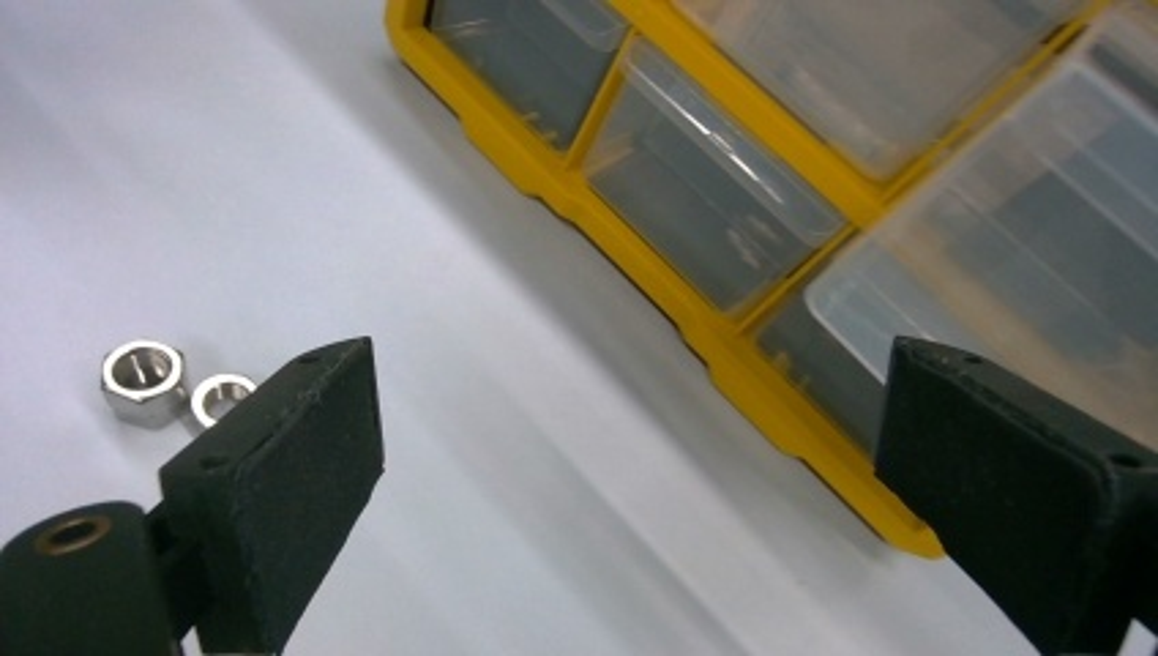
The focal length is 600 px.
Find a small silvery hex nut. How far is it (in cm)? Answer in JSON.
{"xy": [143, 367], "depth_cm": 19.5}
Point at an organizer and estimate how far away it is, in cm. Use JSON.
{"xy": [708, 187], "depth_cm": 26.9}
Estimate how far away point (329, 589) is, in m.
0.189
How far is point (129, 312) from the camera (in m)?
0.210
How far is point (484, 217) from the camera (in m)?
0.303
